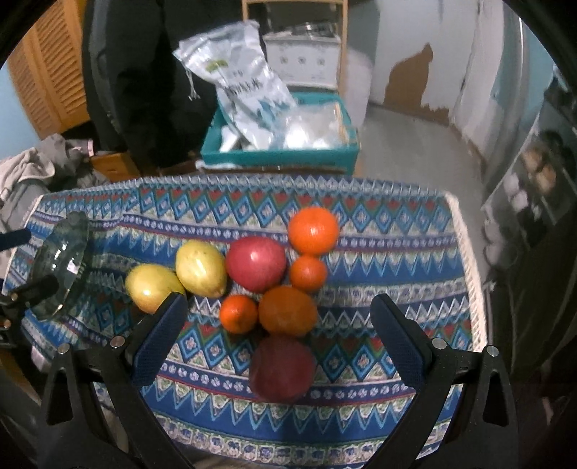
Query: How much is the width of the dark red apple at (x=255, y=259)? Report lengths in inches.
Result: Roughly 2.7 in
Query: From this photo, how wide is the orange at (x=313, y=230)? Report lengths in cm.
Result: Roughly 6.4 cm
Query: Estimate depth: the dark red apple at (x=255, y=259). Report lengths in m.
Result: Roughly 0.237 m
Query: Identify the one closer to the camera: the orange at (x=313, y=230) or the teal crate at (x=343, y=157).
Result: The orange
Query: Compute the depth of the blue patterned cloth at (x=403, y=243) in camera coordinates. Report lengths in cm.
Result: Roughly 29.8 cm
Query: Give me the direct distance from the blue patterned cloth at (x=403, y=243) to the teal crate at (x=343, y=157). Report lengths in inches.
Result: Roughly 9.4 in
